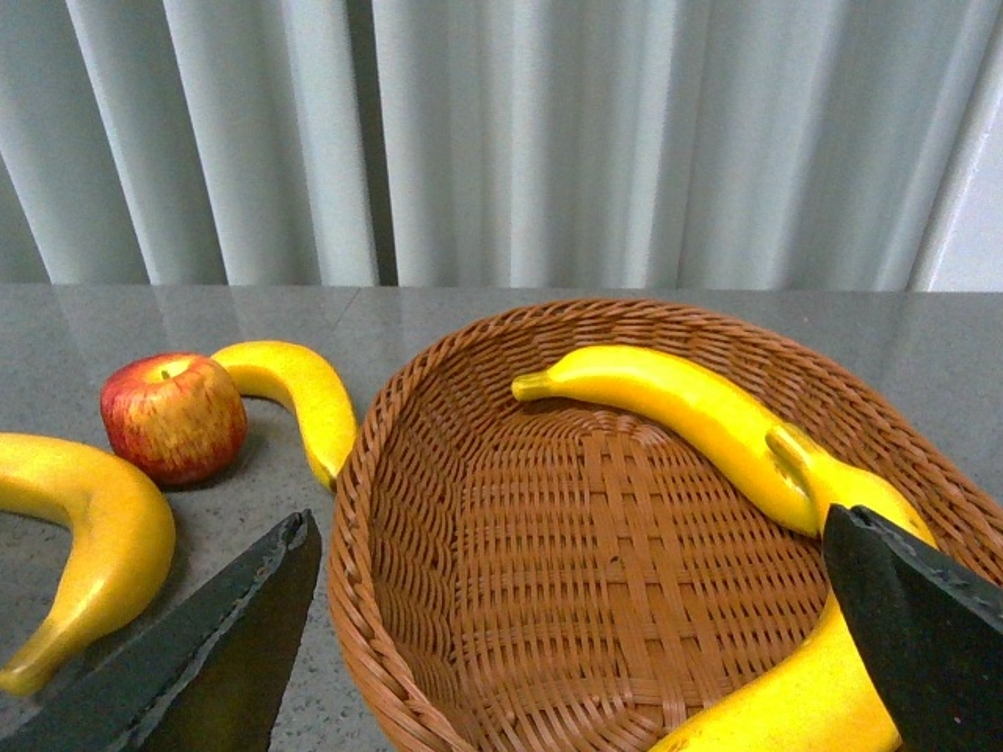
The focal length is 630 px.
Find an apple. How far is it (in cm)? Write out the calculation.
Pixel: (173, 406)
Opposite edges: (154, 356), (196, 481)
Span in the image = √((196 − 154)² + (481 − 356)²) = 132 px
True span ≈ 7.5 cm
Distance = focal length × true span ÷ span in the image = 630 × 7.5 ÷ 132 = 35.8 cm
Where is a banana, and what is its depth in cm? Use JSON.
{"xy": [71, 484], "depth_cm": 29.5}
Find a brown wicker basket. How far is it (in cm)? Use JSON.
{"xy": [552, 580], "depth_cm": 27.9}
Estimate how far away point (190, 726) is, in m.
0.065
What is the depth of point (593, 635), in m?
0.255
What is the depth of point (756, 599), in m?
0.271
